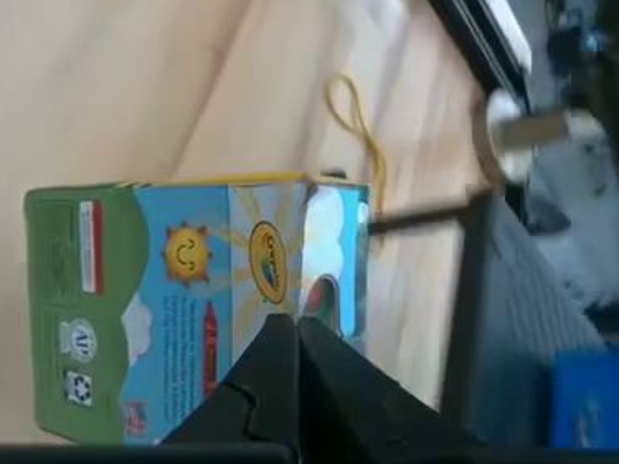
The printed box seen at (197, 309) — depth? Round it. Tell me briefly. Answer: About 13 cm from the camera.
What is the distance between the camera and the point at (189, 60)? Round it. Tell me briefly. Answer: 29 cm or so.
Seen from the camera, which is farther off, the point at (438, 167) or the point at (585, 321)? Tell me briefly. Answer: the point at (438, 167)
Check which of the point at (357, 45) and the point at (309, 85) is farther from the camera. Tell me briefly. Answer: The point at (357, 45) is the more distant one.
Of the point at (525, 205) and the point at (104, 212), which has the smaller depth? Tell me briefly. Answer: The point at (104, 212) is nearer the lens.
